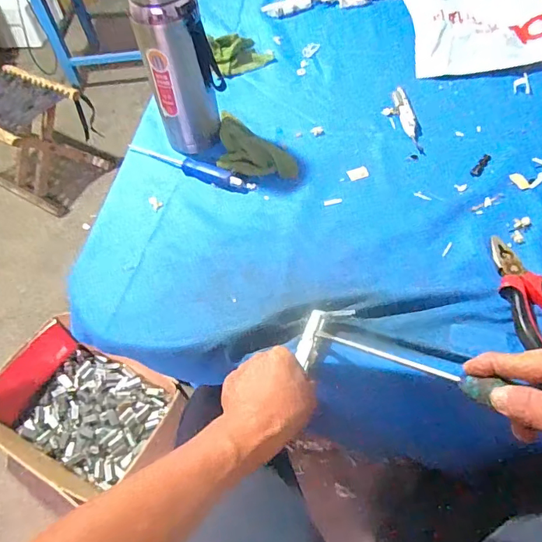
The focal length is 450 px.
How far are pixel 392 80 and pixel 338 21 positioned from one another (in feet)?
0.657

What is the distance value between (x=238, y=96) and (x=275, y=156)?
6.84 inches

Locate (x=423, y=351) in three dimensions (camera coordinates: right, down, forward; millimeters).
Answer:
(152, 80, 456)

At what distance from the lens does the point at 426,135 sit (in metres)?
0.625

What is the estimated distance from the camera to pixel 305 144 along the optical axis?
2.067 feet

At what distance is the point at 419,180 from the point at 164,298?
13.81 inches

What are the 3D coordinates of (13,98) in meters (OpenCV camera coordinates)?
(-0.765, -0.512, 1.326)

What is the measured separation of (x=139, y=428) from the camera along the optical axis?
1.028m

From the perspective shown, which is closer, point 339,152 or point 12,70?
point 339,152

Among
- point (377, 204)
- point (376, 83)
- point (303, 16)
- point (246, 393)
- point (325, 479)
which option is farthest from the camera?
point (325, 479)

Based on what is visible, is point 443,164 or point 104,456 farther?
point 104,456

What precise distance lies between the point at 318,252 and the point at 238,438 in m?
0.259

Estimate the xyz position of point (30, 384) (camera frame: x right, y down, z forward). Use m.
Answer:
(-0.565, 0.265, 1.061)

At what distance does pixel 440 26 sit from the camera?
709 millimetres

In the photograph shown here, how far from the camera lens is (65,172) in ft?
4.982

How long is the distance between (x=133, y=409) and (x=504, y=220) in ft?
2.850

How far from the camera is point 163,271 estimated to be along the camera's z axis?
20.86 inches

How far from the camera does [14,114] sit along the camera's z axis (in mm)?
1321

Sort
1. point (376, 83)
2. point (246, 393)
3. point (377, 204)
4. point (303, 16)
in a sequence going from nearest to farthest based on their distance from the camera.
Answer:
1. point (246, 393)
2. point (377, 204)
3. point (376, 83)
4. point (303, 16)

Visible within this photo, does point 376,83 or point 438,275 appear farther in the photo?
point 376,83

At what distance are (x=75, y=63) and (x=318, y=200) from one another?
161.4cm

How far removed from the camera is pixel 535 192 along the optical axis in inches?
21.91

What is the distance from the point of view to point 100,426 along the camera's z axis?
1041 mm
